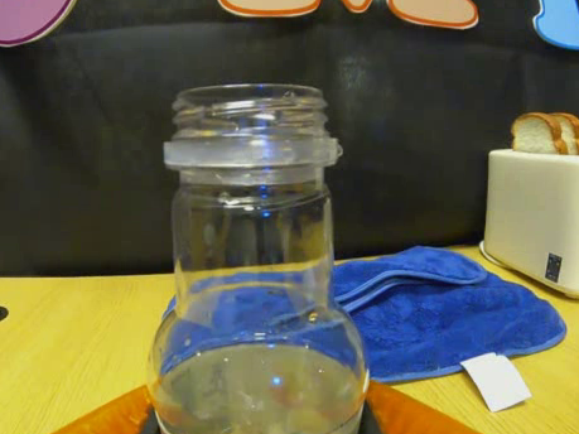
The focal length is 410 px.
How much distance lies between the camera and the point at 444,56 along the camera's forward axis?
0.443m

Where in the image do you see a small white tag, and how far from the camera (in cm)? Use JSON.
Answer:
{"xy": [497, 380], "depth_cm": 22.0}

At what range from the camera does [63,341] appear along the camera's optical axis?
1.019 ft

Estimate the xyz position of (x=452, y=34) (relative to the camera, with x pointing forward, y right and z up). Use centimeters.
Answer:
(43.6, 21.1, 26.0)

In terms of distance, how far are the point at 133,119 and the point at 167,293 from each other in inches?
8.89

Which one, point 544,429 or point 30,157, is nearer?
point 544,429

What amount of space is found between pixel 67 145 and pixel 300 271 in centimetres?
41.4

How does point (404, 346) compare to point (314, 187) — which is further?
point (404, 346)

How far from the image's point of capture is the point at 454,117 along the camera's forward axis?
47.0cm

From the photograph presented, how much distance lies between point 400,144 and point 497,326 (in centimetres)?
27.0

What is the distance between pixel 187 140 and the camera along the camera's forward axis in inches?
3.48

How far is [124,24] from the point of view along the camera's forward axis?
0.366m

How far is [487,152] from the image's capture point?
0.495 metres

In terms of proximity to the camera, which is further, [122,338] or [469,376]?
[122,338]

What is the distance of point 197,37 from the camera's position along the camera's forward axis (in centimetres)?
38.6

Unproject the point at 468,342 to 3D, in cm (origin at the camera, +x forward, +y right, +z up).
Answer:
(27.5, 13.9, -10.9)

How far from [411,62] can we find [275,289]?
0.439m

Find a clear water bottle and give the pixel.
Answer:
(260, 352)

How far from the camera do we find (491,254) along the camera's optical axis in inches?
19.47
